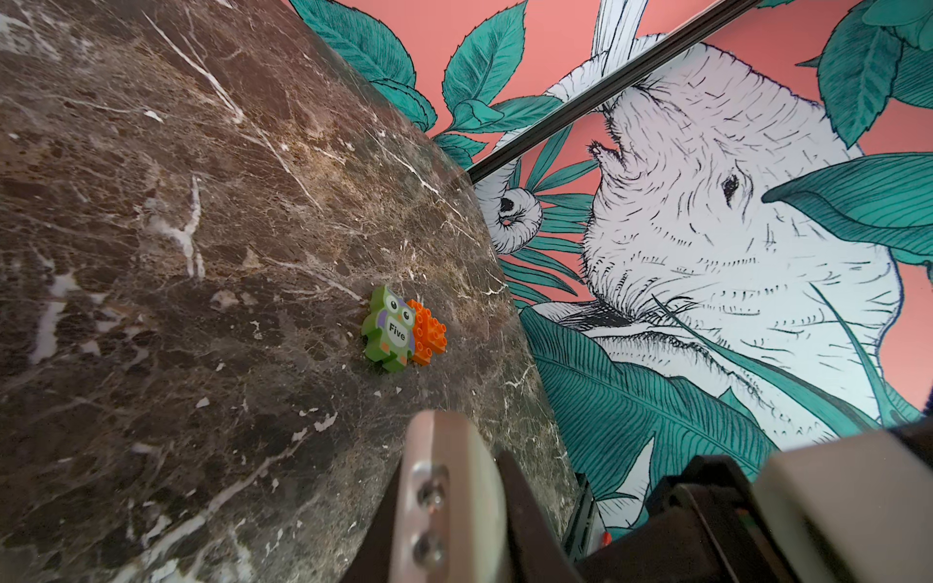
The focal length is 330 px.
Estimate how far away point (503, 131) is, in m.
0.804
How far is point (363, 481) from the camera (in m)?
0.241
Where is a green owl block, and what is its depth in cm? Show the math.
Location: (390, 320)
Endpoints: (387, 288), (389, 370)
Apparent size = √((389 − 387)² + (370 − 288)²) = 82 px
Physical size ≈ 7.4 cm
Depth = focal length × physical size ÷ apparent size = 330 × 7.4 ÷ 82 = 29.8 cm
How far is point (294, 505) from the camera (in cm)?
19.6
